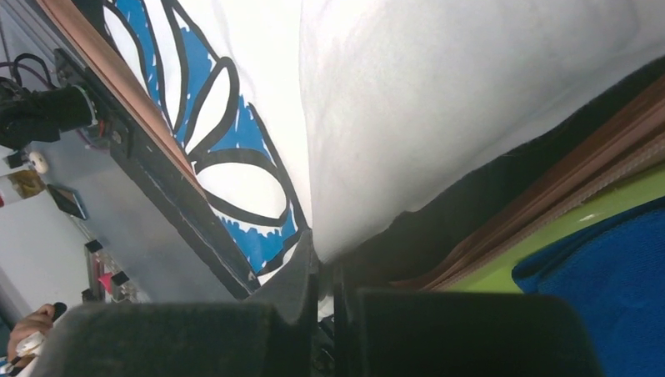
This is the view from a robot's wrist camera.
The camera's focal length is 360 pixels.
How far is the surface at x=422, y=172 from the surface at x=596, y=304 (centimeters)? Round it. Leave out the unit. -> 18
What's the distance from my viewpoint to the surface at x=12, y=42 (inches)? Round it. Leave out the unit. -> 27
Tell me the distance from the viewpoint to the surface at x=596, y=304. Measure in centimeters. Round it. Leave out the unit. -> 22
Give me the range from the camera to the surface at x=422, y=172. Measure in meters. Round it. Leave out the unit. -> 0.11
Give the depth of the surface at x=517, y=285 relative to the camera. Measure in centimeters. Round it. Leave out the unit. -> 25
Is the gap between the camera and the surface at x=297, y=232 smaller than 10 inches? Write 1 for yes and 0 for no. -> 1
